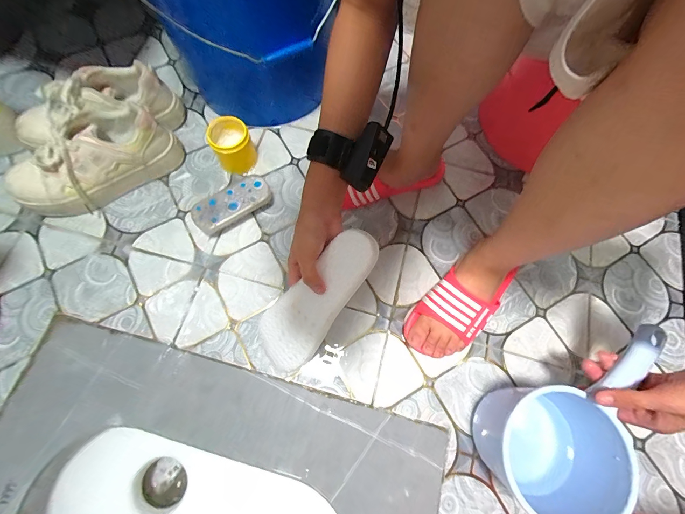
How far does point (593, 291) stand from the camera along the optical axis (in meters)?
0.500

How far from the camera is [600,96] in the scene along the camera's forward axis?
0.637 feet

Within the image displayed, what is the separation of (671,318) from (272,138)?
0.739 m

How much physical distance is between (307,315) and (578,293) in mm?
441

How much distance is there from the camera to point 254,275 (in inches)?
19.37

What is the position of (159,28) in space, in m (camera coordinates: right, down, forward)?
(-0.380, -0.475, 0.640)

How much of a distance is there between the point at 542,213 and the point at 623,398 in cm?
21.2

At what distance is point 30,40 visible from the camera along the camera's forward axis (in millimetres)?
618

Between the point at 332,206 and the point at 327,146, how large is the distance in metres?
0.067

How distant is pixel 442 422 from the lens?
17.01 inches

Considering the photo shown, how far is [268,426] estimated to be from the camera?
0.427 metres

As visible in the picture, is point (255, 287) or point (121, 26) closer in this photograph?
point (255, 287)

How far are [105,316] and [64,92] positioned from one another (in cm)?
33.0

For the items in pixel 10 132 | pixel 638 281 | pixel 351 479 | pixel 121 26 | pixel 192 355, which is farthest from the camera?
pixel 121 26

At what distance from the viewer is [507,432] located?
32.4 cm

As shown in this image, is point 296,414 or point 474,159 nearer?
point 296,414

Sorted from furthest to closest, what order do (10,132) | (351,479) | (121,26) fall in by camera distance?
(121,26) > (10,132) > (351,479)

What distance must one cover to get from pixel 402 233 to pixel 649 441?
0.454 meters

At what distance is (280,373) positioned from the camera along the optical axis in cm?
44.1

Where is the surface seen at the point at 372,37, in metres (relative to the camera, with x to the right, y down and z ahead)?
(0.031, -0.229, 0.322)

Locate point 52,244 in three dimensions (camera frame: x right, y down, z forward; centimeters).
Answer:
(-45.1, -1.9, 47.8)

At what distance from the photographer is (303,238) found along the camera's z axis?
346mm

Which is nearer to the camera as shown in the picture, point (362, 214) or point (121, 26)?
point (362, 214)
